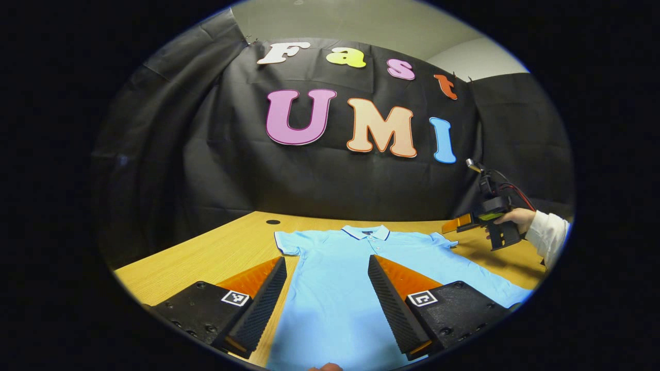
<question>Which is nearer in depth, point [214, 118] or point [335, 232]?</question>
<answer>point [335, 232]</answer>
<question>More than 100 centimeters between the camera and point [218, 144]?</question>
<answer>No</answer>
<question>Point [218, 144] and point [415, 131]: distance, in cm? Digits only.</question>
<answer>93.4</answer>
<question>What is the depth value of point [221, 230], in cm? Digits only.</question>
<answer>39.6</answer>
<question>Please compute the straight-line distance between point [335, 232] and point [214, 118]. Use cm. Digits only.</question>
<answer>84.0</answer>
